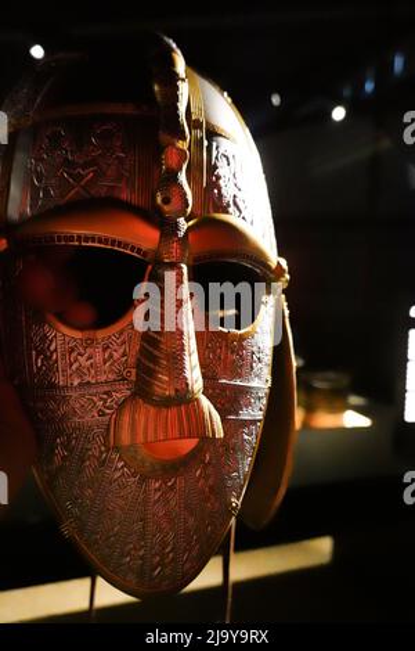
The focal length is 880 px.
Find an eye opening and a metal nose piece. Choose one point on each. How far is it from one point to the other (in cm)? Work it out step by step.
Eye opening: pixel (79, 284), depth ≈ 51.6 cm
Metal nose piece: pixel (168, 362), depth ≈ 48.6 cm
Difference in the image plane ≈ 6.9 cm
Depth difference = 51.6 − 48.6 = 3.0 cm
Straight-line distance = √(difference in the image plane² + depth difference²) = √(6.9² + 3.0²) = 7.5 cm
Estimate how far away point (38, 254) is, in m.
0.504
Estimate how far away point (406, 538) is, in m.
0.746
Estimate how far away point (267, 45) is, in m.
0.668
